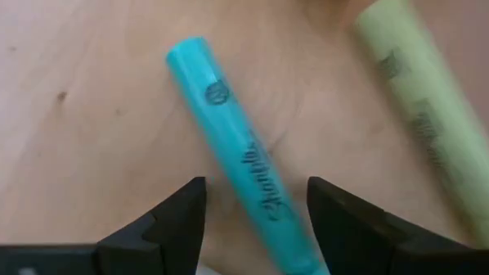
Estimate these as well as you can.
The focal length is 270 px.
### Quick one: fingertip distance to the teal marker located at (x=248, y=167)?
About 0.020 meters

